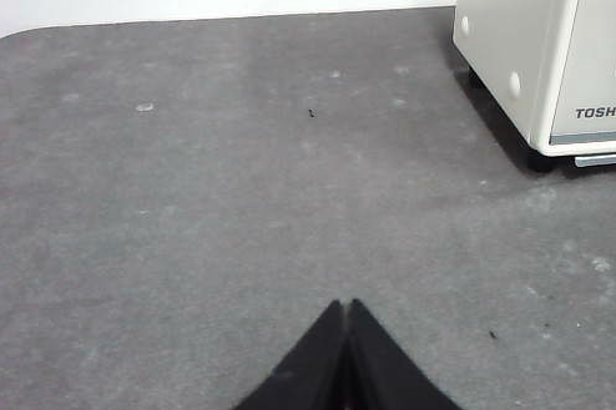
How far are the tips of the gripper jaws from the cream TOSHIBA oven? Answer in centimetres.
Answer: About 26.0 centimetres from the cream TOSHIBA oven.
